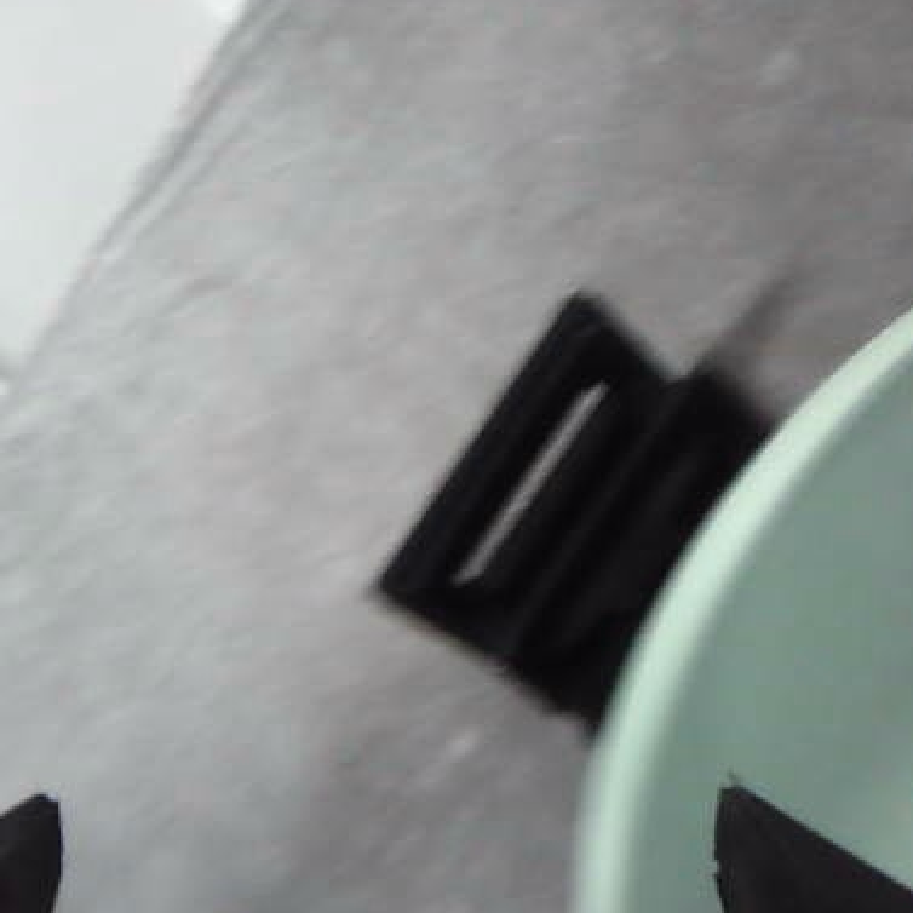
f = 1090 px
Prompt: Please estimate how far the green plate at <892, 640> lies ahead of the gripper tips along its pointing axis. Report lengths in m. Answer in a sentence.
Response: The along-axis distance from the fingertips to the green plate at <892, 640> works out to 0.073 m.

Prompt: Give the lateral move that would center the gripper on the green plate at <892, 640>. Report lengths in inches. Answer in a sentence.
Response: The horizontal offset in the image from the tool tip to the green plate at <892, 640> is 3.5 in to the right.

